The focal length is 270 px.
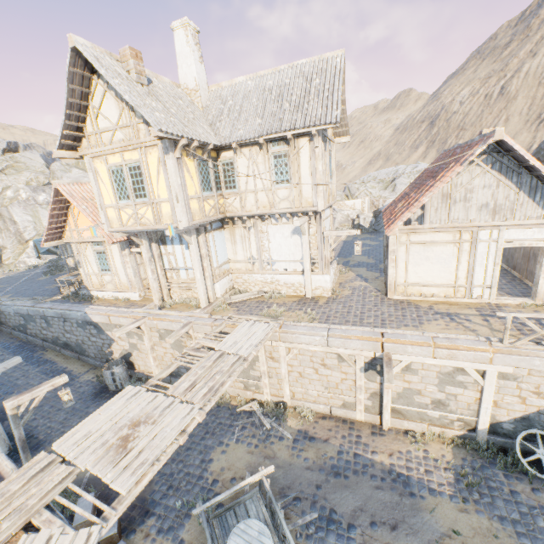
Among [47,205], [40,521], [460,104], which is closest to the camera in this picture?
[40,521]

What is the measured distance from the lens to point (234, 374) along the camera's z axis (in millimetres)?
7703

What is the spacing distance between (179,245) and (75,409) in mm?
8477

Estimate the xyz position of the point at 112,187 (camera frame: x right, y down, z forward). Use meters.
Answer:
(-6.20, -3.29, 10.58)

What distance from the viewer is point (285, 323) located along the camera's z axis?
1051cm

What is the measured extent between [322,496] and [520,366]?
21.5 feet

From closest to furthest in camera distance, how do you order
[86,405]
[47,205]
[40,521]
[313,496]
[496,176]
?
[40,521], [313,496], [496,176], [86,405], [47,205]

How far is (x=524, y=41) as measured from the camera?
57156 millimetres

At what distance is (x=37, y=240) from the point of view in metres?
20.8

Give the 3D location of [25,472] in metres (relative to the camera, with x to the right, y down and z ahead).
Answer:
(-4.83, 3.93, 5.34)

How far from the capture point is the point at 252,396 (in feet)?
37.2

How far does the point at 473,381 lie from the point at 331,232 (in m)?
7.11

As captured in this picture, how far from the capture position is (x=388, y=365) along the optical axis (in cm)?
809

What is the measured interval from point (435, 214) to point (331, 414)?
843 cm

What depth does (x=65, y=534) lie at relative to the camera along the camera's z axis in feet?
14.0

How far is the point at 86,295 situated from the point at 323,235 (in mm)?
13913

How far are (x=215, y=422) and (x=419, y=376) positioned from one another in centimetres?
752

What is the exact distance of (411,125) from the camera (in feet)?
240

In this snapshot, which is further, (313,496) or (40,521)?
(313,496)

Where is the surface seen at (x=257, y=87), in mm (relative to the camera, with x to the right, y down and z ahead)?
(-657, -8129, 12016)

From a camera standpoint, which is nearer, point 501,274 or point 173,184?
point 173,184

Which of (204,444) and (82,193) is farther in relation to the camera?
(82,193)

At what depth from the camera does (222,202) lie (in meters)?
12.5
